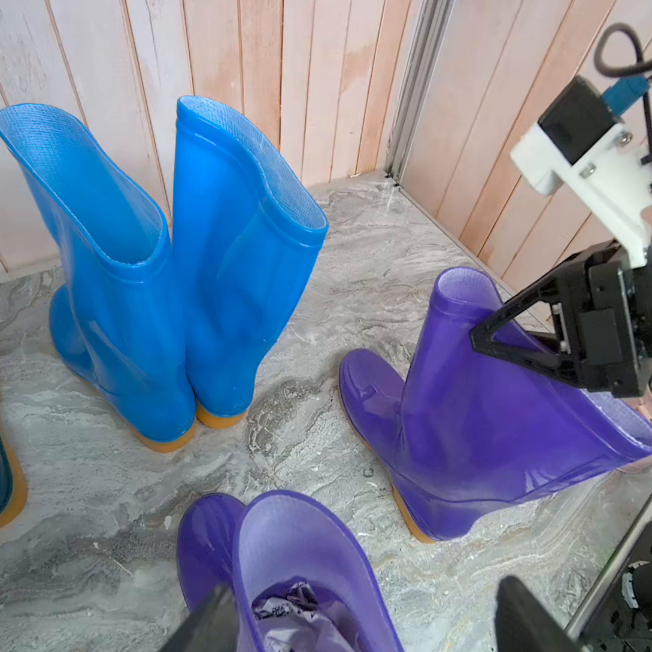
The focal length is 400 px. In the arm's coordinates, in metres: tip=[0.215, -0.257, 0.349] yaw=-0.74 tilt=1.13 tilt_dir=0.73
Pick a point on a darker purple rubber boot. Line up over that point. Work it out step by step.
Darker purple rubber boot: pixel (266, 545)
Going straight down, the gripper lands at: (309, 648)
Error right in the image ~ -0.027 m
Error up in the image ~ 0.038 m
Image right, in the arm's axes = (cos(yaw), sin(yaw)) = (cos(-0.74), sin(-0.74)) = (0.738, -0.674)
Image up, in the arm's axes = (-sin(yaw), cos(yaw)) = (0.674, 0.738)
Move = error right * image right + error up * image up = -0.027 * (0.738, -0.674) + 0.038 * (0.674, 0.738) = (0.006, 0.046) m
Target = tip + move = (0.215, -0.257) + (0.006, 0.046) = (0.221, -0.211) m
Length of the move = sqrt(0.006**2 + 0.046**2) = 0.046 m
Already lined up (within 0.02 m)? 0.046 >= 0.02, so no
